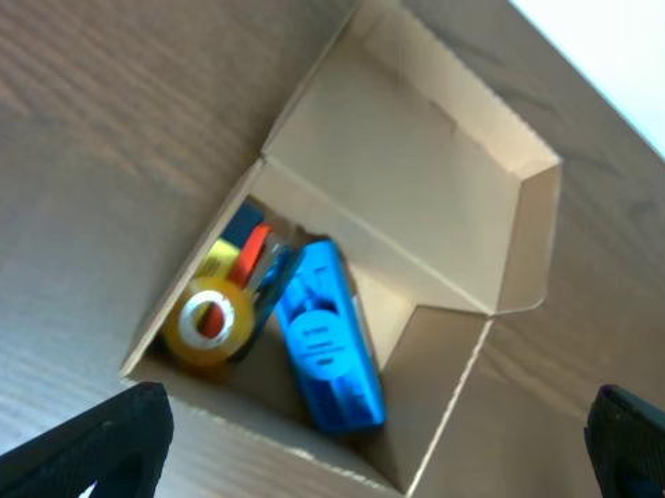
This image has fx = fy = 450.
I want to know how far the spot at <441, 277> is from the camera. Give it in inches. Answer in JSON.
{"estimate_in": 12}
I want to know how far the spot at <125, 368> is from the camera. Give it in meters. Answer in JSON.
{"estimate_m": 0.23}
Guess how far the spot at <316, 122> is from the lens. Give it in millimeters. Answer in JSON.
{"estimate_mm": 278}
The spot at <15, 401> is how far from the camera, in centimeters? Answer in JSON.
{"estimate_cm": 30}
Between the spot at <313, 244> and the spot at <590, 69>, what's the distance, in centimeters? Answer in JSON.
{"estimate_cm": 39}
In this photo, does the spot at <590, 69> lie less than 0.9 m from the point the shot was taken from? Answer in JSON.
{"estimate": true}
